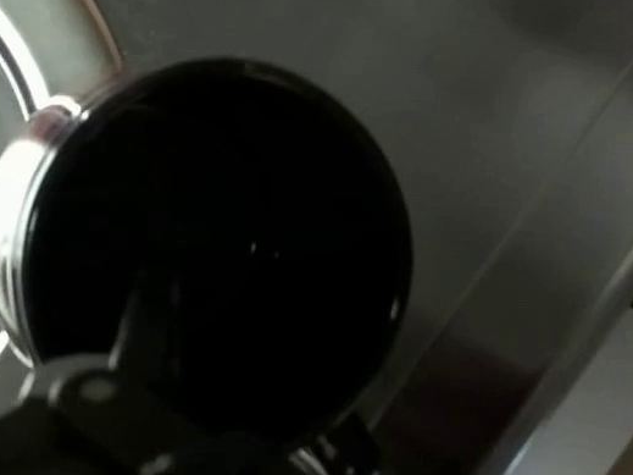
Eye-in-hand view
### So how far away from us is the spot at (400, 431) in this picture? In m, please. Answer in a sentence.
The z-distance from the camera to the spot at (400, 431) is 0.275 m.

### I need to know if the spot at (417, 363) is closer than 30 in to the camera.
Yes.

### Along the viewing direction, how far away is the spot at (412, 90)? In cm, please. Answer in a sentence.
Along the camera's viewing axis, the spot at (412, 90) is 34.1 cm out.

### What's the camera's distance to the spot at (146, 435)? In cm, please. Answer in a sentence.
Measured from the camera, the spot at (146, 435) is 10.5 cm away.

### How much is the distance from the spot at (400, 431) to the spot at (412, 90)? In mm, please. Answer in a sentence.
The straight-line distance between the spot at (400, 431) and the spot at (412, 90) is 132 mm.

